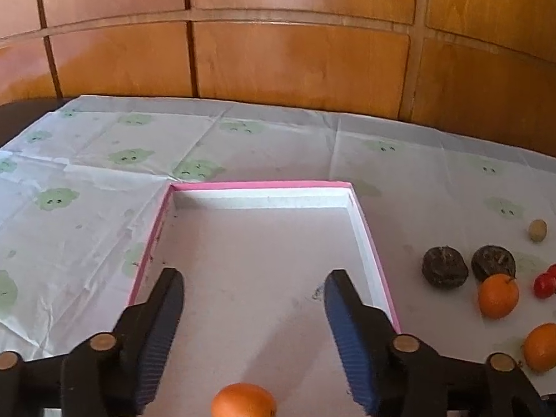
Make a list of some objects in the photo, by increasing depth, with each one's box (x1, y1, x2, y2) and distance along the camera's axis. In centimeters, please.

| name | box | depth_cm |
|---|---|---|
| orange fruit | [478, 274, 519, 319] | 21.9 |
| dark brown round object | [421, 246, 469, 290] | 25.7 |
| dark brown round object | [471, 245, 516, 282] | 25.8 |

